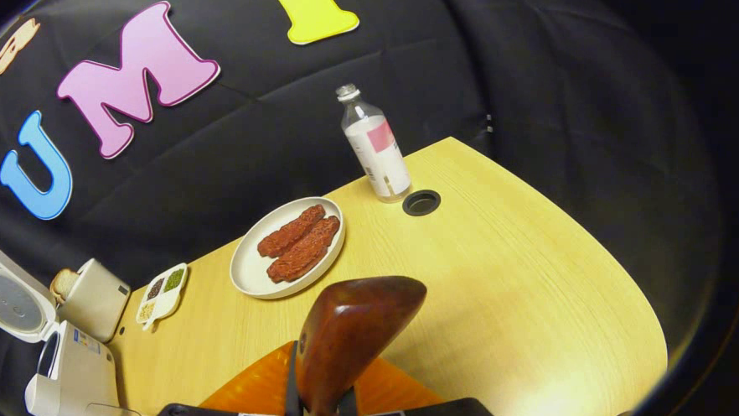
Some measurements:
The spot at (481, 269) or the spot at (147, 156): which one is nearer the camera?
(a) the spot at (481, 269)
(b) the spot at (147, 156)
a
If I'm looking through this camera, how far away is the spot at (132, 163)?
(a) 90.7 cm
(b) 8.9 cm
(c) 19.3 cm
(d) 41.9 cm
d
In this image, which is closer: the spot at (388, 26) or the spot at (538, 214)?
(a) the spot at (388, 26)
(b) the spot at (538, 214)
b
Depth of the spot at (128, 172) from the viewer?
(a) 74.8 cm
(b) 42.3 cm
b
